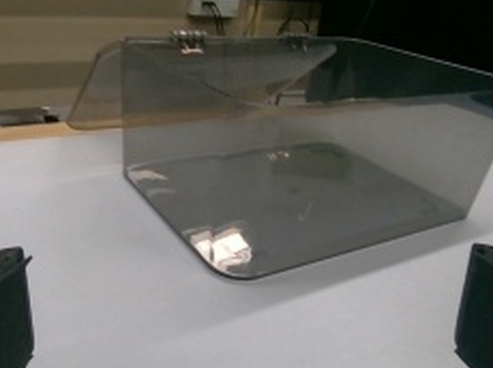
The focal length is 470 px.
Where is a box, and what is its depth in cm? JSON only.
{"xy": [309, 144], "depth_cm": 22.5}
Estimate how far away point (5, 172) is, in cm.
35.1
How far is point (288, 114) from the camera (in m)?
0.210
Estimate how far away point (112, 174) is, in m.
0.361
